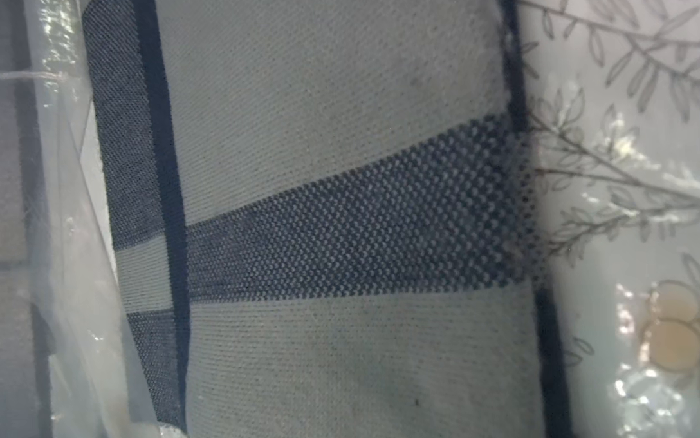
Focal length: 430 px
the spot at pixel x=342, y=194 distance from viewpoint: 12.0 centimetres
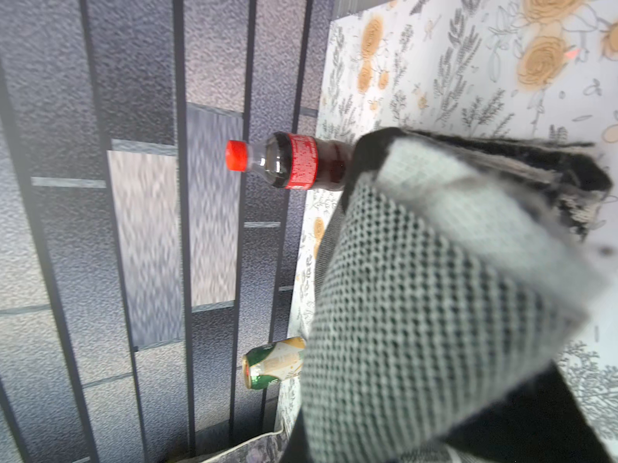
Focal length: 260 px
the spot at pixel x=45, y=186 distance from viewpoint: 39.1 centimetres
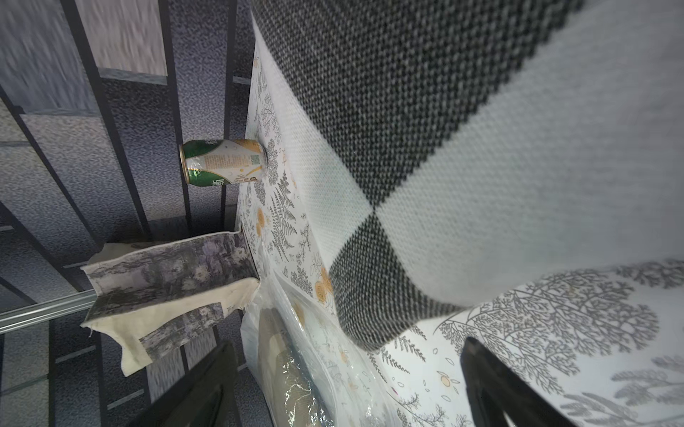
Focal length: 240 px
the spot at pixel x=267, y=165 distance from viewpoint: 41.0 centimetres
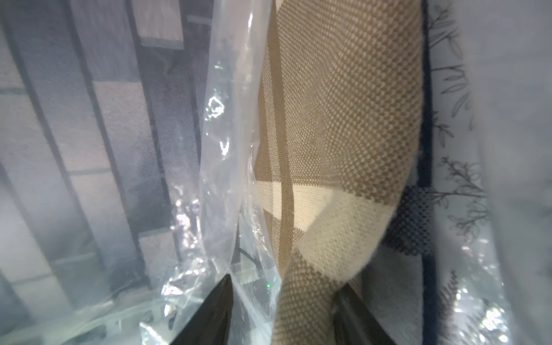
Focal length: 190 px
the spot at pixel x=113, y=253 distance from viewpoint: 49.5 centimetres
